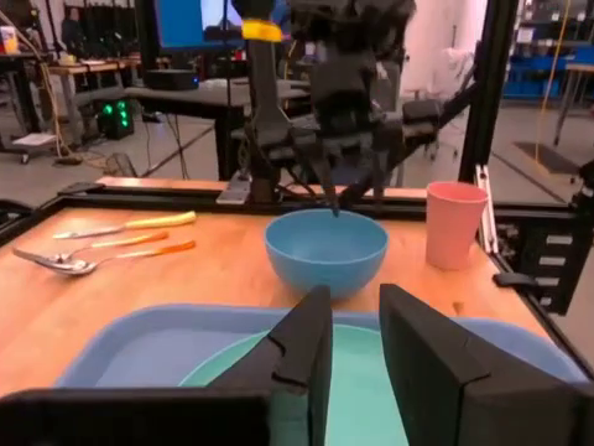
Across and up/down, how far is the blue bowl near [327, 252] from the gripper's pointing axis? Move the gripper 0.6 cm right and 15.7 cm down.
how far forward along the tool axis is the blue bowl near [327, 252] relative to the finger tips Looks like 39.2 cm.
